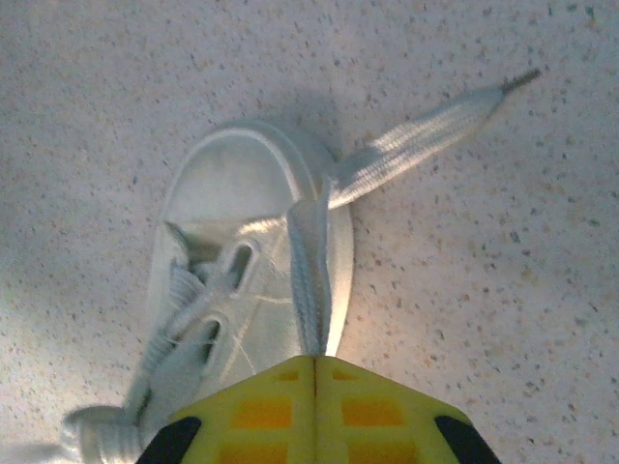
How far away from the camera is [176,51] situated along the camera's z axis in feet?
0.794

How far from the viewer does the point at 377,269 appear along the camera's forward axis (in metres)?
0.179

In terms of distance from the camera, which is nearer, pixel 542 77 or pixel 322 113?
pixel 542 77

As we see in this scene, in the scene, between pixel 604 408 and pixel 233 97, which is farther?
pixel 233 97

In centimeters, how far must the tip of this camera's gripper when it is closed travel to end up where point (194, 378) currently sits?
6.3

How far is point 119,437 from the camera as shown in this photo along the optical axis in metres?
0.119

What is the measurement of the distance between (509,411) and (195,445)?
143mm

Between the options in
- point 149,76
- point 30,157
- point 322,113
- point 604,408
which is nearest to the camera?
point 604,408

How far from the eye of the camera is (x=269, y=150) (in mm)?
148

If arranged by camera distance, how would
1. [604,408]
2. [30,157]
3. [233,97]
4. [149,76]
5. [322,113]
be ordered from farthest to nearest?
[30,157] > [149,76] > [233,97] > [322,113] > [604,408]

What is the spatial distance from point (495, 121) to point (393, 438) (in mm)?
150

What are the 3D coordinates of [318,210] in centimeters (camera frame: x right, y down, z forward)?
(0.3, -1.0, 14.5)

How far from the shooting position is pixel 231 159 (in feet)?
0.497

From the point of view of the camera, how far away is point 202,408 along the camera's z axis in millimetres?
67

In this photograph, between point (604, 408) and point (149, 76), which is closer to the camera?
point (604, 408)

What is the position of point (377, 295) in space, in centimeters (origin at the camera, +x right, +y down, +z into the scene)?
(3.1, 2.8, 17.8)

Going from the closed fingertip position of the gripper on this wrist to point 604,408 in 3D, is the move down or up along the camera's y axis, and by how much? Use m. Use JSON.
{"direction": "down", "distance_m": 0.030}

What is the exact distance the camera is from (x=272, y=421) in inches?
2.80

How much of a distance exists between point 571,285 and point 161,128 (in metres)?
0.237

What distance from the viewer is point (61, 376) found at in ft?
0.854

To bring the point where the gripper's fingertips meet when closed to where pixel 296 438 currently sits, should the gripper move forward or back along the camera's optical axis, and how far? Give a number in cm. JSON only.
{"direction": "back", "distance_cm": 3.5}

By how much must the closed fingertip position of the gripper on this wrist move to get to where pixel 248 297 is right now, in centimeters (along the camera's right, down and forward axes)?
(-2.5, -1.2, 4.8)

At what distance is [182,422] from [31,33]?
379mm

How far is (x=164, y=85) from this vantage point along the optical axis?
9.60 inches

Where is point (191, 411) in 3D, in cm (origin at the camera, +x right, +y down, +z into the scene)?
(-2.1, 3.1, 6.6)

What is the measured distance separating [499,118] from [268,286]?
12.2cm

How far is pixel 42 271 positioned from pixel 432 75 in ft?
0.964
